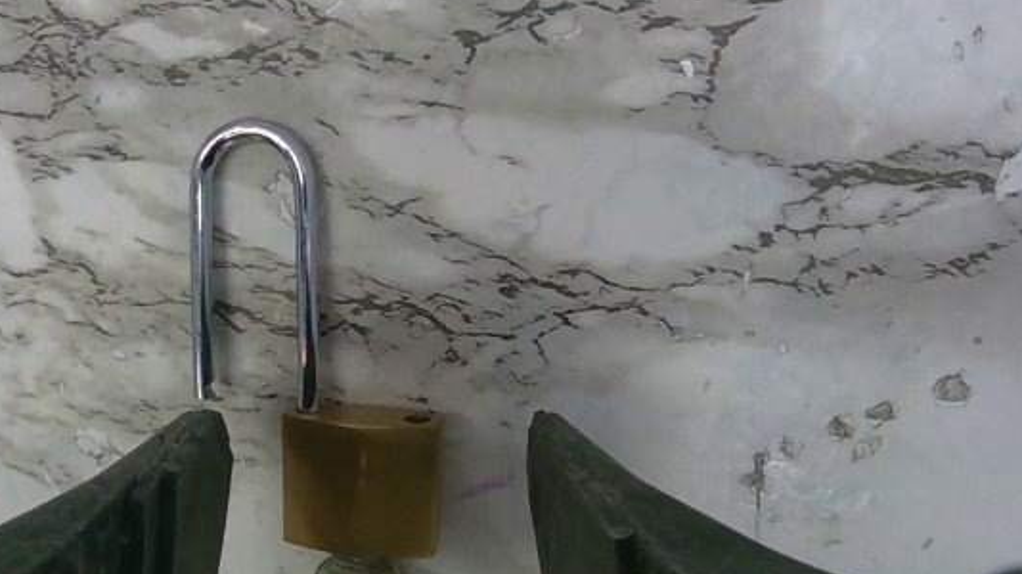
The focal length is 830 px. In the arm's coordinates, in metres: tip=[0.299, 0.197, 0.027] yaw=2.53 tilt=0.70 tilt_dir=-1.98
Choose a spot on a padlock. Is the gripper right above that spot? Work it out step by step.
Padlock: pixel (362, 485)
Spot straight below the gripper: (375, 431)
Error right in the picture ≈ -0.002 m
Error up in the picture ≈ -0.009 m
Picture right, in the arm's axes = (cos(yaw), sin(yaw)) = (cos(2.53), sin(2.53)) = (-0.819, 0.574)
Picture up, in the arm's axes = (-sin(yaw), cos(yaw)) = (-0.574, -0.819)
Move = error right * picture right + error up * picture up = -0.002 * (-0.819, 0.574) + (-0.009) * (-0.574, -0.819) = (0.007, 0.006) m
Target = tip + move = (0.299, 0.197) + (0.007, 0.006) = (0.306, 0.203) m
Distance to move = sqrt(0.007^2 + 0.006^2) = 0.009 m
Lined up (within 0.02 m)? 0.009 < 0.02, so yes
